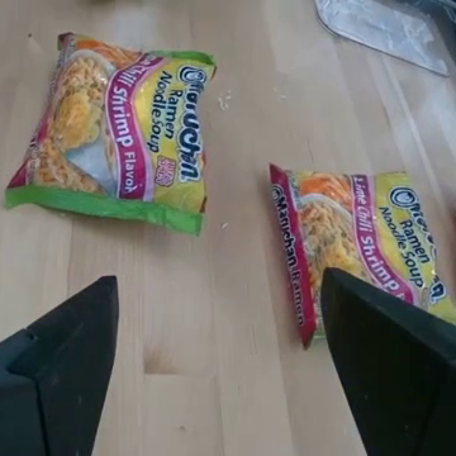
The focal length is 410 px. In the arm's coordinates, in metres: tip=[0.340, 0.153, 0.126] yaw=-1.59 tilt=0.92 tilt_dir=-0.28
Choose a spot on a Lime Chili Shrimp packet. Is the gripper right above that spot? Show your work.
Lime Chili Shrimp packet: pixel (113, 165)
Going straight down, the gripper lands at: (115, 381)
Error right in the image ≈ -0.017 m
Error up in the image ≈ 0.112 m
Image right, in the arm's axes = (cos(yaw), sin(yaw)) = (cos(-1.59), sin(-1.59)) = (-0.019, -1.000)
Image up, in the arm's axes = (-sin(yaw), cos(yaw)) = (1.000, -0.019)
Move = error right × image right + error up × image up = -0.017 × (-0.019, -1.000) + 0.112 × (1.000, -0.019) = (0.112, 0.015) m
Goal = tip + move = (0.340, 0.153) + (0.112, 0.015) = (0.452, 0.168) m
Length of the move = √(0.112² + 0.015²) = 0.113 m
Lined up (within 0.02 m)? 0.113 ≥ 0.02, so no
